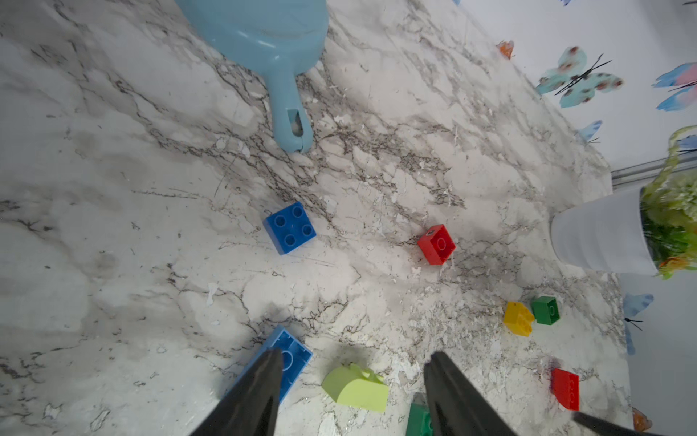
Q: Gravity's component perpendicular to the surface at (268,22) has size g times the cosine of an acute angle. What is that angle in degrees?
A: 4 degrees.
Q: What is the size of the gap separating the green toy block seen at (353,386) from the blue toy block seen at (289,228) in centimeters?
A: 10 cm.
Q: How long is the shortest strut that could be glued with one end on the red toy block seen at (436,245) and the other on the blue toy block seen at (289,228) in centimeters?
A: 13 cm.
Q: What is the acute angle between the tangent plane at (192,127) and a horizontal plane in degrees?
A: 0 degrees.
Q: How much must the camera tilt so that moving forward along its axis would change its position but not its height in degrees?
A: 61 degrees.
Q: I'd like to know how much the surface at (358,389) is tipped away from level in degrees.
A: 2 degrees.
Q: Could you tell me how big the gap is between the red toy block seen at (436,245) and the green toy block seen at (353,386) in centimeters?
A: 12 cm.
